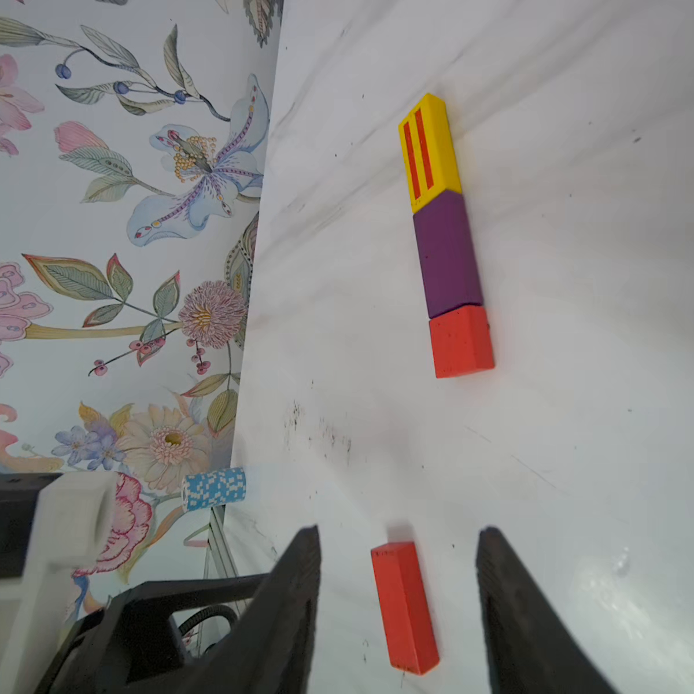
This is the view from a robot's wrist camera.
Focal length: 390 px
Looking through the camera, the striped yellow block @ column 428, row 148 is about 21.5cm away.
With the gripper as reference, the striped yellow block @ column 428, row 148 sits to the right.
In gripper coordinates, the vertical delta from the gripper's pointing axis to the striped yellow block @ column 428, row 148 is 7.7cm up.
